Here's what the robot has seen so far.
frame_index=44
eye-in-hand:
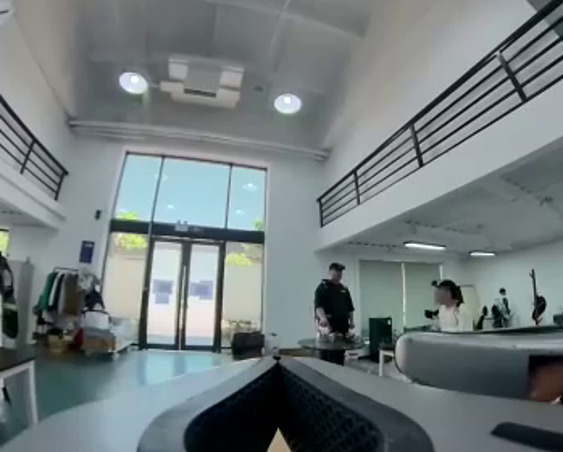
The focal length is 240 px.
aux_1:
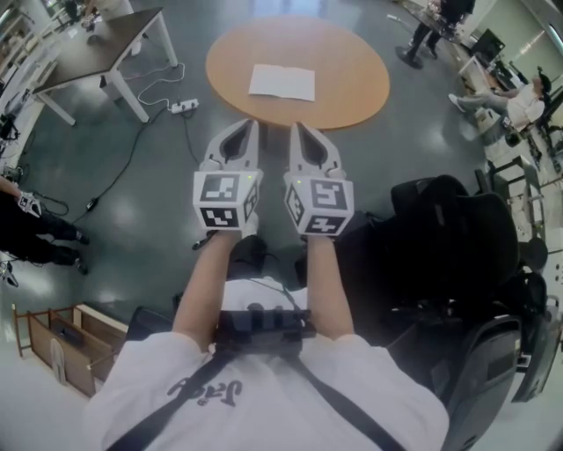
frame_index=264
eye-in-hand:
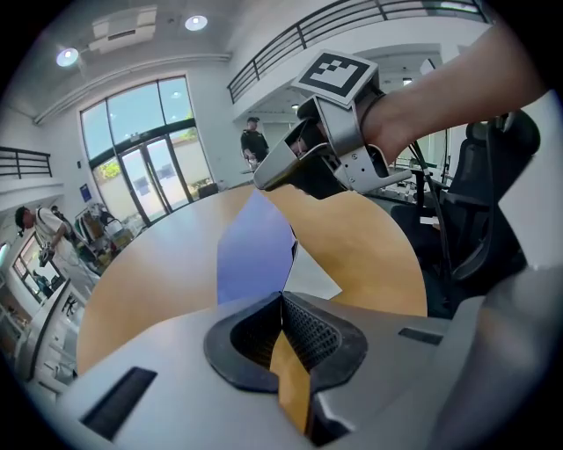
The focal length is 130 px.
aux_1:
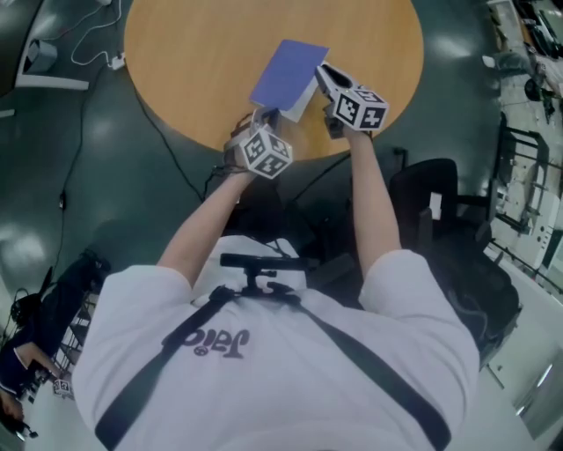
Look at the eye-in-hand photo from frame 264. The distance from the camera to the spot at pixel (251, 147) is 2.17 meters.
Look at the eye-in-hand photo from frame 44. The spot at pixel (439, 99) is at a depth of 2.56 meters.
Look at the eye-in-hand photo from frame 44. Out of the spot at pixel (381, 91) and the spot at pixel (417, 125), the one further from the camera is the spot at pixel (381, 91).
